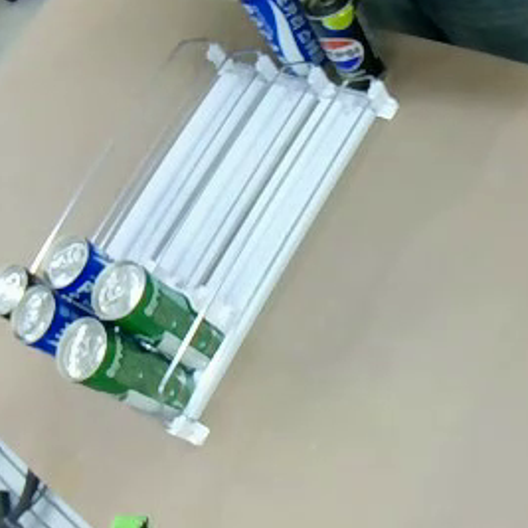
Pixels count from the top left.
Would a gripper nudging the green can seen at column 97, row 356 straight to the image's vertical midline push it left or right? Right.
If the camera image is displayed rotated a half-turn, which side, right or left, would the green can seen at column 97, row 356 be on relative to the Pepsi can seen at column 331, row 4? Right.
